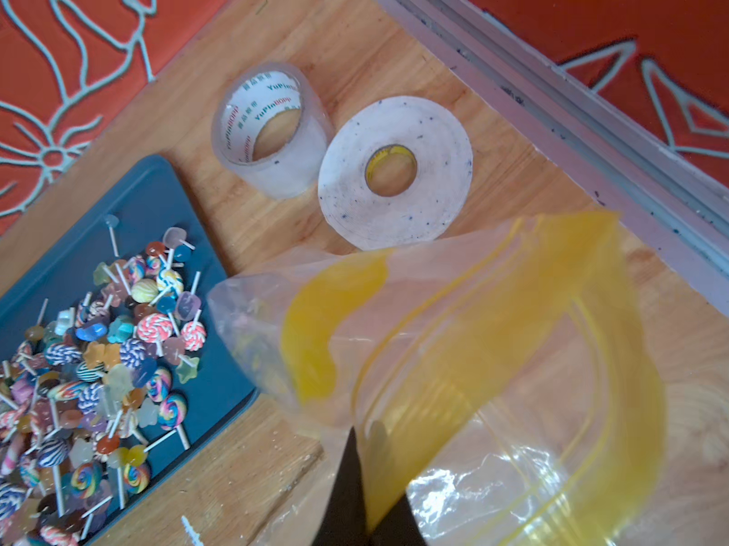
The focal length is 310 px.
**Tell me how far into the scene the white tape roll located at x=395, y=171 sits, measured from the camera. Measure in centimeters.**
I'd estimate 24.8 cm.

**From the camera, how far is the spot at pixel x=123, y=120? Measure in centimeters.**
Estimated at 37.4 cm.

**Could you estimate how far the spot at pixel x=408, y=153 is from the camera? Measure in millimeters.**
Approximately 245 mm.

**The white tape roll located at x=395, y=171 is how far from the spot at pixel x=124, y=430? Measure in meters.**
I get 0.304 m.

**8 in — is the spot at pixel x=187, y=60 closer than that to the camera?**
no

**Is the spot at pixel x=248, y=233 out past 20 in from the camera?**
no

